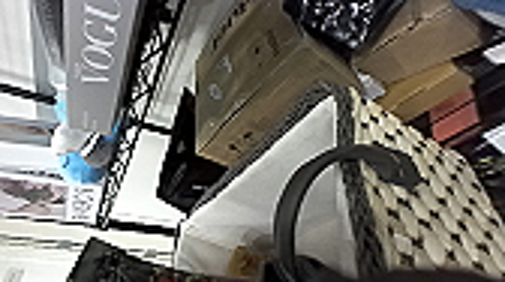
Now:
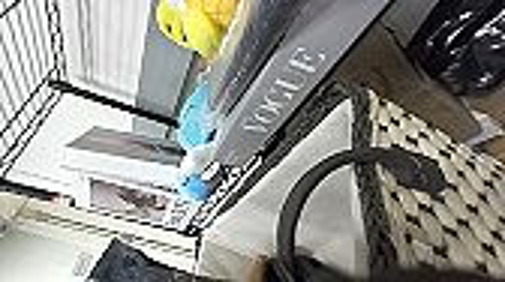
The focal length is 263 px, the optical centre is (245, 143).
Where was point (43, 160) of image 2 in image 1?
out of view
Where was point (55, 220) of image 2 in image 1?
out of view
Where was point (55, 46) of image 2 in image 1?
out of view
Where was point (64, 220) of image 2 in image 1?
out of view
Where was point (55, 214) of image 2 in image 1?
out of view
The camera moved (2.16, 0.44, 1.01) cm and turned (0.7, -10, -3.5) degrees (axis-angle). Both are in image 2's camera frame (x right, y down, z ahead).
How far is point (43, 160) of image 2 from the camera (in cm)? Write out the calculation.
Same point in image 1: out of view, so can't triangulate
Depth ~ 119.6 cm
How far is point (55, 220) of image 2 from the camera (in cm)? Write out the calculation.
Same point in image 1: out of view, so can't triangulate
Depth ~ 223.7 cm
